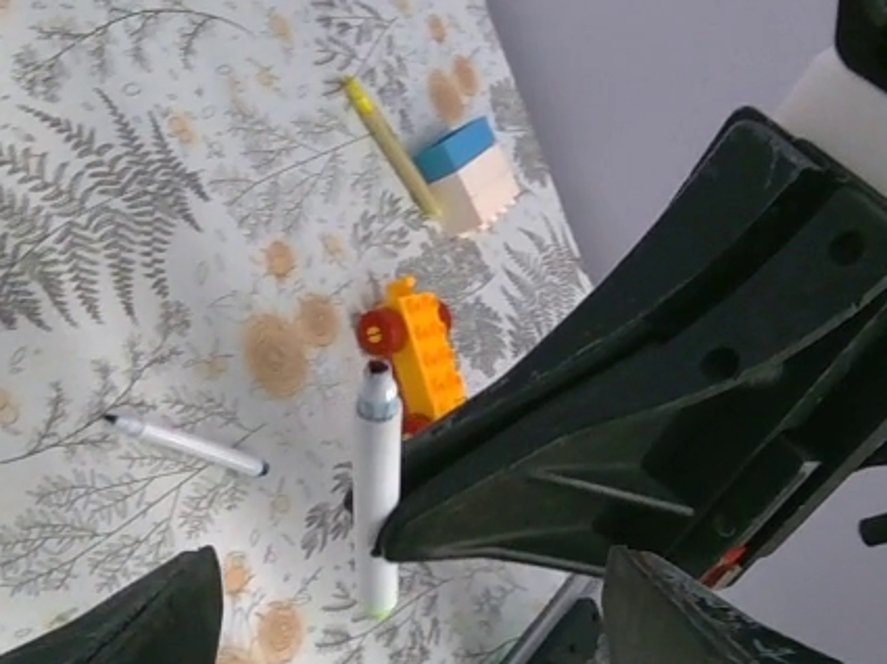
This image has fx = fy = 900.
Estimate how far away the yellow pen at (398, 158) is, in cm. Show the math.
Real size ≈ 10.3 cm
Opposite edges: (345, 78), (438, 217)
Size in pixels = √((438 − 345)² + (217 − 78)²) = 167 px
Distance from the camera = focal length × real size ÷ size in pixels = 900 × 10.3 ÷ 167 = 55.5 cm
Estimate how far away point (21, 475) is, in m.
0.354
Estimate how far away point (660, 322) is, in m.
0.195
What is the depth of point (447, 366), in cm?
53.4
